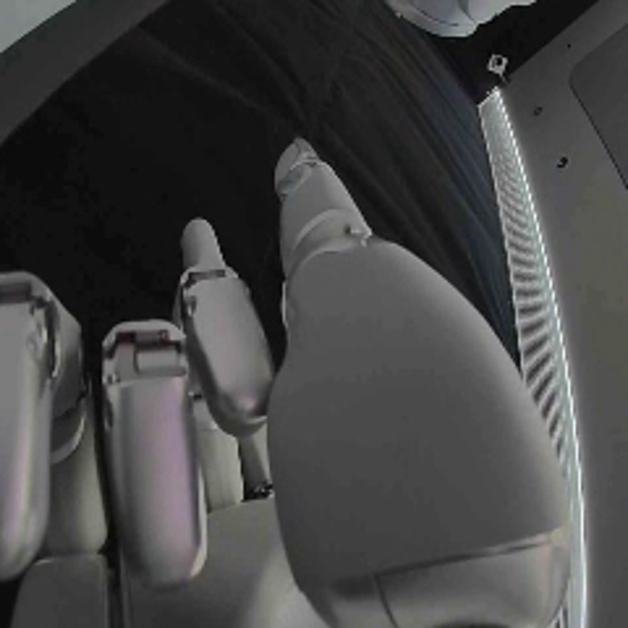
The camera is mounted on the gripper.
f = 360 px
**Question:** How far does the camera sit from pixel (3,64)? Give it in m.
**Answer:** 0.14

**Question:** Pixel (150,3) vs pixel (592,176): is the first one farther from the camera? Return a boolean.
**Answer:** False

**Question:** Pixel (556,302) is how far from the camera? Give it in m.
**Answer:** 1.62

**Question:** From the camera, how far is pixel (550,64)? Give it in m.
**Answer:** 2.37

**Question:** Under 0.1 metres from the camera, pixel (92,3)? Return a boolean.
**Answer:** False

